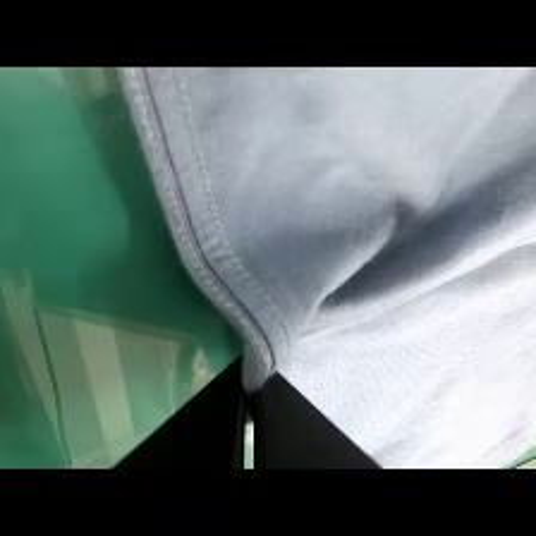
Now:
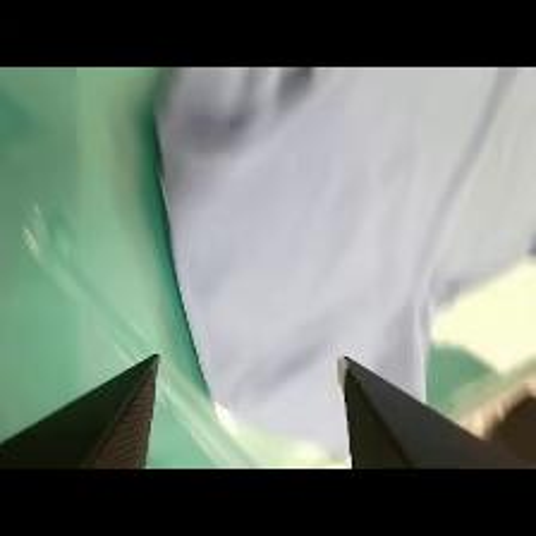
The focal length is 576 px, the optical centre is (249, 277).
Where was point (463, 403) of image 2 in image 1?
out of view
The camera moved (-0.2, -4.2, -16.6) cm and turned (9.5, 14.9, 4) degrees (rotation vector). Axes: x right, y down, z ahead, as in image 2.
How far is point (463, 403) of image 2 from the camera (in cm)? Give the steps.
Match in image 1: out of view, so can't triangulate
Estimated depth ≈ 62.6 cm
